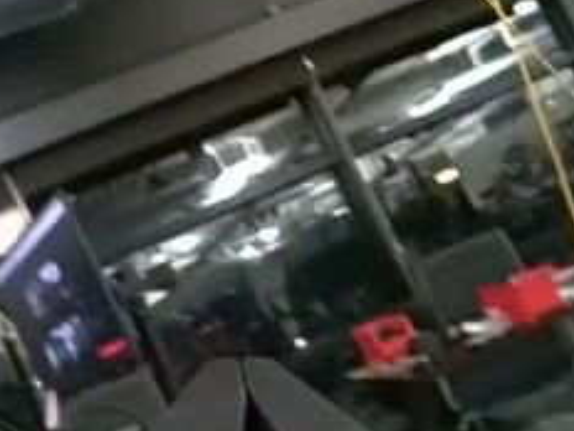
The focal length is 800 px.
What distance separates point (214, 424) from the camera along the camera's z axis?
83 mm

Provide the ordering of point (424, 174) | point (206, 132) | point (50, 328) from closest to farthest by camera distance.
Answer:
point (50, 328)
point (206, 132)
point (424, 174)

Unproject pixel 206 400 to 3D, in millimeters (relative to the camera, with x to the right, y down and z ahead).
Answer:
(-9, 21, 89)

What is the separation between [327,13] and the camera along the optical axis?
4269 mm

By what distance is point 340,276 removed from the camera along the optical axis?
4.44 metres

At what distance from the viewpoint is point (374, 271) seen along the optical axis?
14.680ft

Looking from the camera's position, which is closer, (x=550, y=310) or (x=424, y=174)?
(x=550, y=310)

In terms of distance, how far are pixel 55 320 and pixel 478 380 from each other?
267.3 cm

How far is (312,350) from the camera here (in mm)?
4356

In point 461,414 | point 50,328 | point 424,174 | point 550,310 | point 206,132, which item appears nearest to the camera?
point 50,328

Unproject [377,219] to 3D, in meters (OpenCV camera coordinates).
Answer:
(0.466, 0.024, 4.444)

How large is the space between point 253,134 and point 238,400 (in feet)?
14.40

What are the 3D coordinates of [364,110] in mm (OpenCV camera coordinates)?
(406, -570, 4544)

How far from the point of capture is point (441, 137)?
15.195ft

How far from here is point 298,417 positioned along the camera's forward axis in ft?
0.28

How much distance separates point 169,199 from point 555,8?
95.80 inches

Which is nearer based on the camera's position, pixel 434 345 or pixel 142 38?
pixel 434 345

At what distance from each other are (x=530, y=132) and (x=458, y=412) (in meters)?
1.75

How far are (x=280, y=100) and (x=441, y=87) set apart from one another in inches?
36.63

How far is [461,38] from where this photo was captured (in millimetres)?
4732

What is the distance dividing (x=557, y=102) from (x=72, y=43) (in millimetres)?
2710

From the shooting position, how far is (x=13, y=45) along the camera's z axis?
12.346 ft

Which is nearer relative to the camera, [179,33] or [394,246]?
[179,33]
